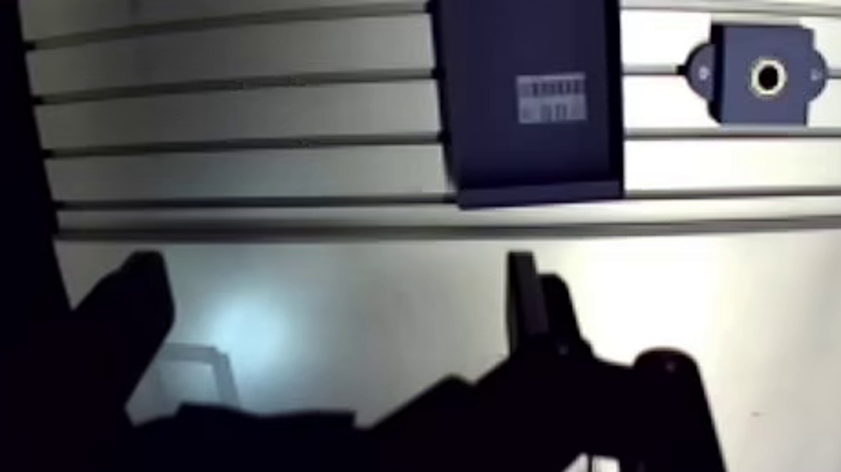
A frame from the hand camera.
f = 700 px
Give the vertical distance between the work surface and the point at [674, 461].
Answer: 438 mm
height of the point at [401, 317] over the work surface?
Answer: 0 mm
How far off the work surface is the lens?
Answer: 516 mm
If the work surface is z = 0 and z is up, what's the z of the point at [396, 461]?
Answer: 444 mm
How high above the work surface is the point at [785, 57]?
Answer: 22 mm
